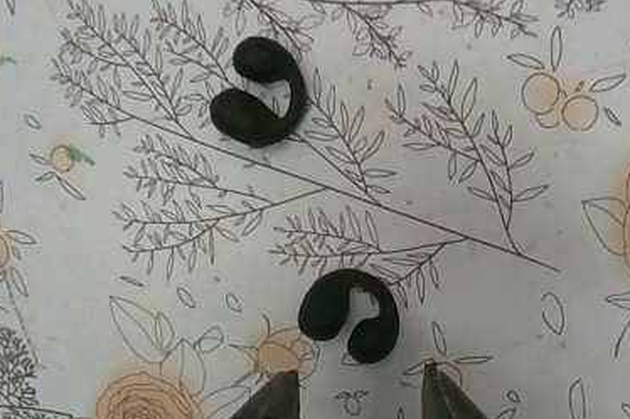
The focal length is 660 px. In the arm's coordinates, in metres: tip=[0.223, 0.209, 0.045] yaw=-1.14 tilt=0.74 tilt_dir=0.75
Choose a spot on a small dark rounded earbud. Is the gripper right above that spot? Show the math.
Small dark rounded earbud: at (243, 118)
Going straight down, the gripper lands at: (394, 352)
Error right in the image ≈ -0.037 m
Error up in the image ≈ 0.061 m
Image right, in the arm's axes = (cos(yaw), sin(yaw)) = (cos(-1.14), sin(-1.14)) = (0.418, -0.909)
Image up, in the arm's axes = (-sin(yaw), cos(yaw)) = (0.909, 0.418)
Move = error right · image right + error up · image up = -0.037 · (0.418, -0.909) + 0.061 · (0.909, 0.418) = (0.040, 0.059) m
Goal = tip + move = (0.223, 0.209) + (0.040, 0.059) = (0.263, 0.268) m
Distance to move = √(0.040² + 0.059²) = 0.071 m
Lined up (within 0.02 m)? 0.071 ≥ 0.02, so no
